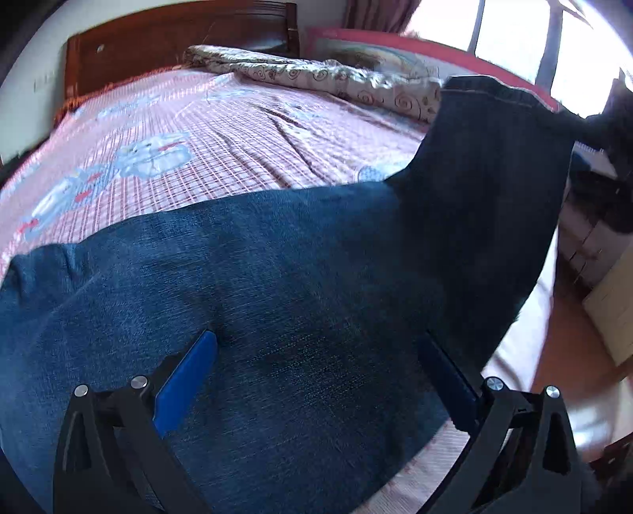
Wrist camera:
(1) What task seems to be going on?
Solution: A pair of jeans is being handled over a bed, perhaps to fold it or lay it out.
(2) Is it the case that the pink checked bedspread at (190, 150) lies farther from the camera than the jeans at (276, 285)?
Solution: Yes
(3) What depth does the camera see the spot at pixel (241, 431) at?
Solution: 79 mm
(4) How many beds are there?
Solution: There is one bed in view.
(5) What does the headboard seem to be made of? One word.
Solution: Wood
